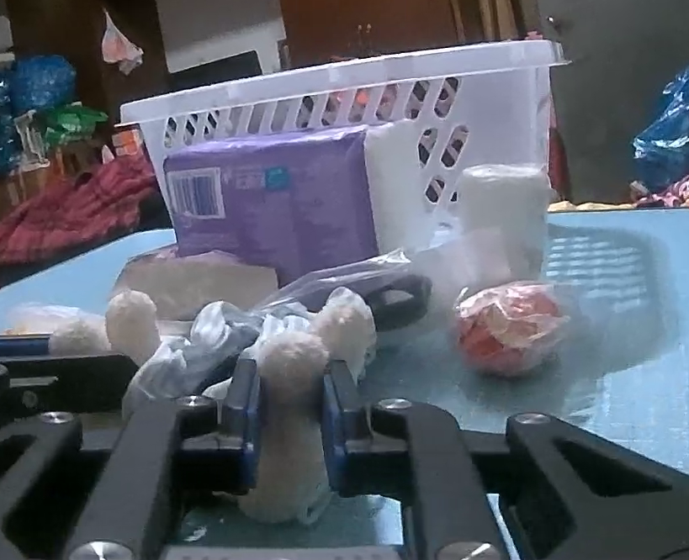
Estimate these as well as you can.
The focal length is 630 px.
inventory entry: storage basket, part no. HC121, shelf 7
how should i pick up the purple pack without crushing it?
grip it gently by its sides

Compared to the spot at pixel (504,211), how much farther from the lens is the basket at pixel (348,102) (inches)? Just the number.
1.7

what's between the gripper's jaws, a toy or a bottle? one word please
toy

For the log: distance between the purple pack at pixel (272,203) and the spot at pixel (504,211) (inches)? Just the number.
4.1

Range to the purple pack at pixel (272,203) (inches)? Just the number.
11.2

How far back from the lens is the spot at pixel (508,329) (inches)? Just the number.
8.8

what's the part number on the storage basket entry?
HC121

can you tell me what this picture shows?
a black gripper is at a light blue table with a white plastic basket, a purple pack, a round red item in clear wrapping and some plastic bags, in a cluttered room.

